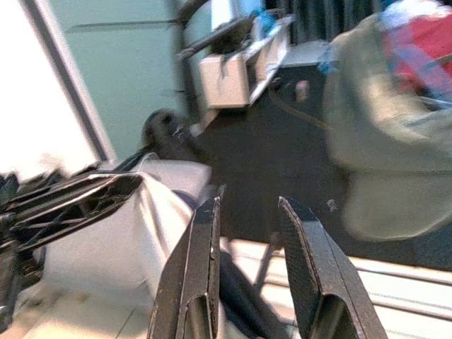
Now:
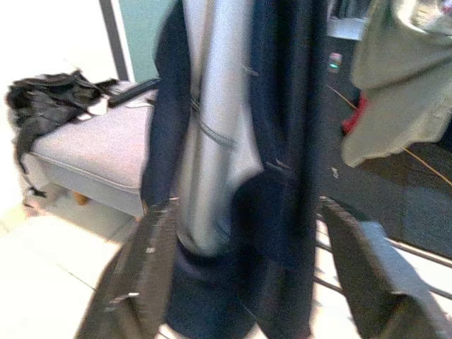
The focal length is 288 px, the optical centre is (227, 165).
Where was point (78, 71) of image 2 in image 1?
[55, 169]
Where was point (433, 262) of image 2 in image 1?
out of view
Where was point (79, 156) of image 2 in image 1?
[72, 262]
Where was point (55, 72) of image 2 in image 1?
[32, 174]
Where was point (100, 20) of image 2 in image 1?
[69, 110]
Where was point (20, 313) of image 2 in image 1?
out of view
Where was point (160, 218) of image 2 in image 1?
on the gripper
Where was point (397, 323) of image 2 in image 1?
on the gripper
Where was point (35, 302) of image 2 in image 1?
out of view
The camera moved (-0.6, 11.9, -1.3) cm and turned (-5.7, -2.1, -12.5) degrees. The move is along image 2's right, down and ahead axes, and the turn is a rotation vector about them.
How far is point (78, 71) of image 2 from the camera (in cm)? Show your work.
Same point in image 1: (55, 169)
Lens distortion: small
Without the rotation = (55, 169) rotated by (5.7, 2.1, 12.5) degrees = (74, 105)
Parallax in y = 105 − 71 = 34 px
Pixels from centre = 105 − 165 = -60 px
Depth = (focal length × move down − pixels from centre × move ahead) / parallax = (288 × 11.9 − (-60) × (-1.3)) / 34 = (3427.2 − 78) / 34 = 3349.2 / 34 = 98.5 cm
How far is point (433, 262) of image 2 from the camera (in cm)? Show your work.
Same point in image 1: out of view, so can't triangulate
Depth by eye ≈ 93.8 cm
